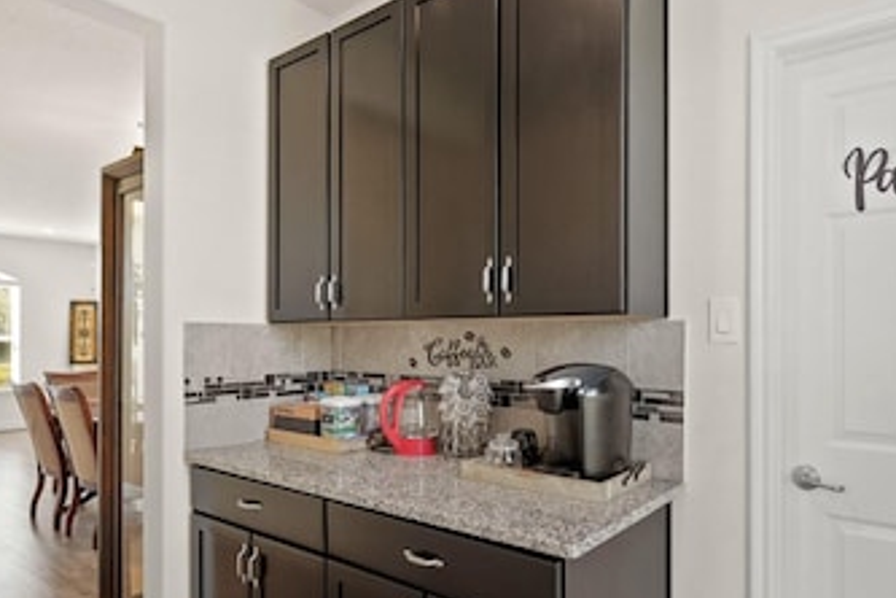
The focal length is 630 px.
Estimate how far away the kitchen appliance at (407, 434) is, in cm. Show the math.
Edge pixels: (408, 377), (408, 457)
Physical size ≈ 28.9 cm
Apparent size = 457 − 377 = 80 px
Distance from the camera = focal length × physical size ÷ apparent size = 630 × 28.9 ÷ 80 = 227.6 cm
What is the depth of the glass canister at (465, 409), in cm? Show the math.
Edge pixels: (466, 371), (463, 458)
Physical size ≈ 30.7 cm
Apparent size = √((466 − 463)² + (458 − 371)²) = 87 px
Distance from the camera = focal length × physical size ÷ apparent size = 630 × 30.7 ÷ 87 = 222.3 cm
